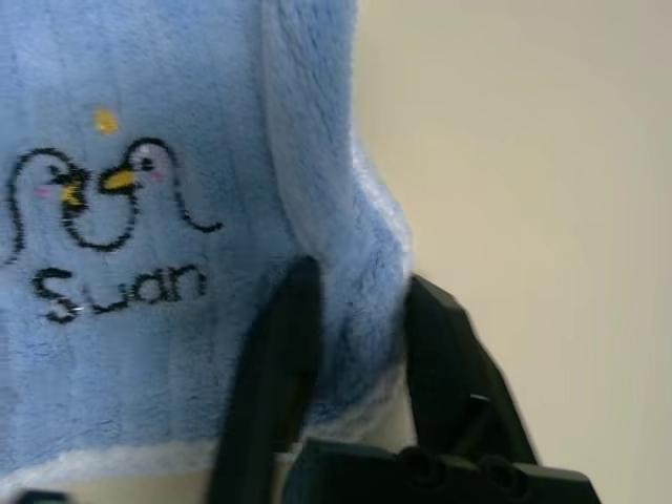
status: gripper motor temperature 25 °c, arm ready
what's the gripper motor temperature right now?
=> 25 °c
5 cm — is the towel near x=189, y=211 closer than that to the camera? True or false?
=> False.
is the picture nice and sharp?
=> no, it's rather soft and blurry, especially around the gripper.
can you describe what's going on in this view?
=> a black gripper has its fingers around the folded edge of a fuzzy light blue towel. the towel is embroidered with two cartoon swans and the word 'swan', and it lies on a plain cream-coloured surface.
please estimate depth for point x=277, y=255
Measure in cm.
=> The camera is 11.6 cm from point x=277, y=255.
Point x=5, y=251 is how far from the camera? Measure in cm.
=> Roughly 10.2 cm from the viewpoint.
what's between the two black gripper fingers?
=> the edge of a blue cloth
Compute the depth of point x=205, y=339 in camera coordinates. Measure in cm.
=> It's 11.3 cm away.
